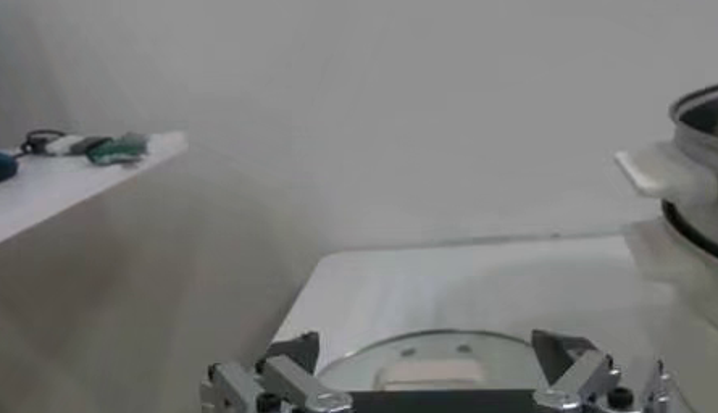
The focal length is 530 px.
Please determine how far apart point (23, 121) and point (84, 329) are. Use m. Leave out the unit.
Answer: 0.352
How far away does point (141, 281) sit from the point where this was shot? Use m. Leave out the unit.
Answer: 0.865
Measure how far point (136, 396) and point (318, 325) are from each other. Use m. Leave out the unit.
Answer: 0.539
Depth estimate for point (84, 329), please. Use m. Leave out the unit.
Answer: 0.926
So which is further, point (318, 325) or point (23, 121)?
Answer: point (23, 121)
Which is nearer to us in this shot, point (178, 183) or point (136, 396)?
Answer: point (178, 183)
